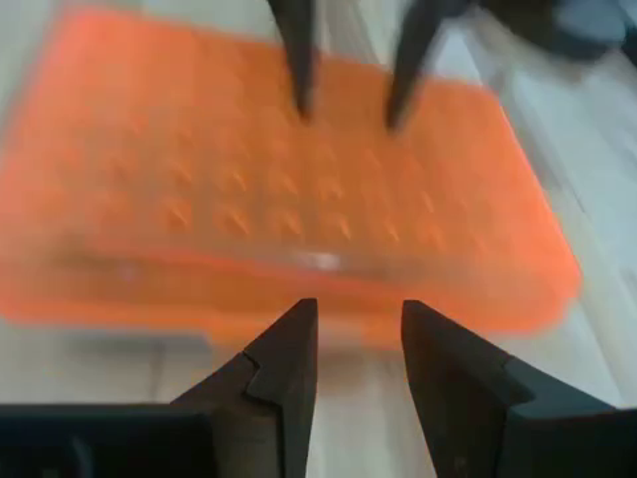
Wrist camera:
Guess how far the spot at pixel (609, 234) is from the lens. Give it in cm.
28.5
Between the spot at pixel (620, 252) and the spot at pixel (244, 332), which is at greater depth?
spot at pixel (620, 252)
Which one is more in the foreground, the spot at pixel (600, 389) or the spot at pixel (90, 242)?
spot at pixel (90, 242)
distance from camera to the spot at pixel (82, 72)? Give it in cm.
14.3
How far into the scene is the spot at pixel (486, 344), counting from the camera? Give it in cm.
7.9
